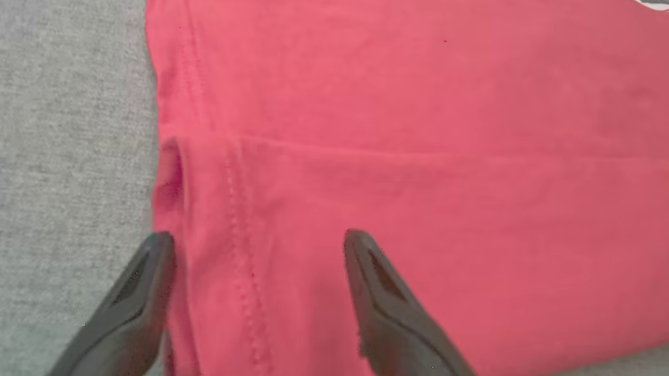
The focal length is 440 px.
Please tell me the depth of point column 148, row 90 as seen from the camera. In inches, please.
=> Approximately 5.3 in.
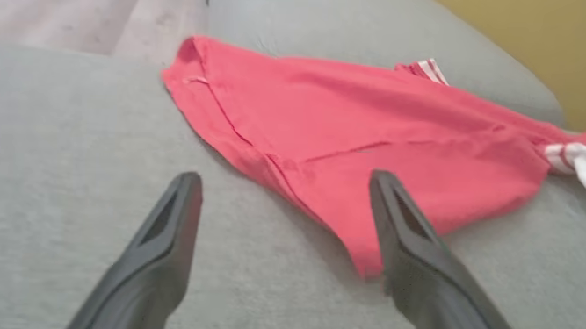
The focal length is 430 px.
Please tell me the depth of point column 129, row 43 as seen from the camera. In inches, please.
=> Approximately 48.5 in.
